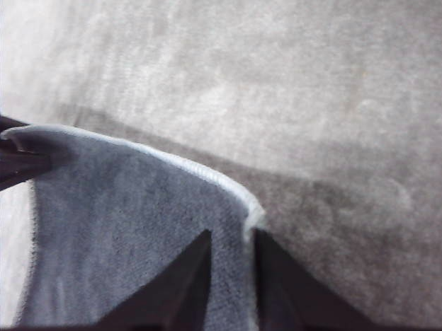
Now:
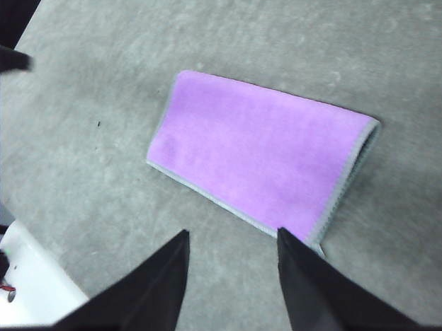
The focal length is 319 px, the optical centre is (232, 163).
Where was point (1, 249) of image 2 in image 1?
out of view
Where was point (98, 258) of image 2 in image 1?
out of view
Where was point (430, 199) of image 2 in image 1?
out of view
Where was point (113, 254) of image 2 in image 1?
out of view
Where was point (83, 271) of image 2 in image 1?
out of view
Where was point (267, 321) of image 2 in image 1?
out of view
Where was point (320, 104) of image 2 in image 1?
out of view
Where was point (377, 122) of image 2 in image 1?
out of view
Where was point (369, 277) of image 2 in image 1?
out of view
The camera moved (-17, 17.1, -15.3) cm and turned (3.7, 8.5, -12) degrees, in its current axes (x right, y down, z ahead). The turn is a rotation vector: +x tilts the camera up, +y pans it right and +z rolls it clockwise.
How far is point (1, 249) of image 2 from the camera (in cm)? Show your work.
Match in image 1: out of view, so can't triangulate
Depth ≈ 50.3 cm
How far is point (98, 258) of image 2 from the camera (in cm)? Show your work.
Match in image 1: out of view, so can't triangulate
Depth ≈ 38.1 cm
